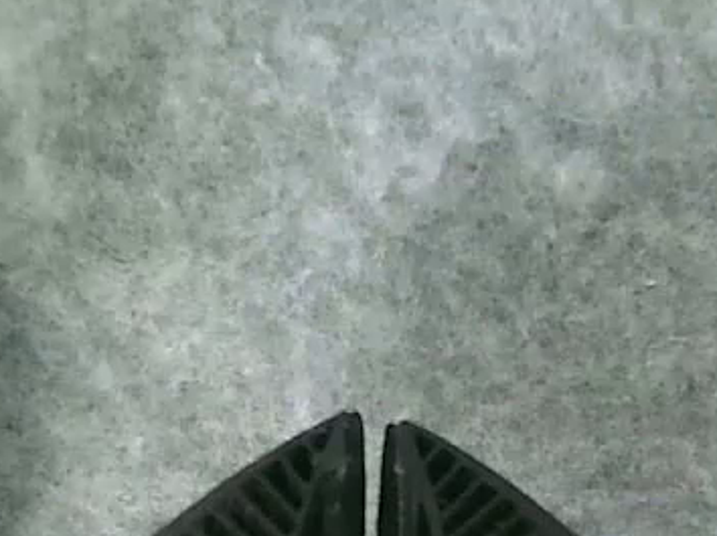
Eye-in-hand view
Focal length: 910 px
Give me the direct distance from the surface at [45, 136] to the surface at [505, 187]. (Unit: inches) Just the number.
2.7
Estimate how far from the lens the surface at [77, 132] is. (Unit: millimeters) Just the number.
142
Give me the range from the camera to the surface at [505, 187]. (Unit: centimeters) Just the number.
13.6
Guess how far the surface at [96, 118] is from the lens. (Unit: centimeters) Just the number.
14.1
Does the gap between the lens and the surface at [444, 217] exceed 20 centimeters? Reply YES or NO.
NO
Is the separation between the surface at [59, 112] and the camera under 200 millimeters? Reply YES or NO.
YES
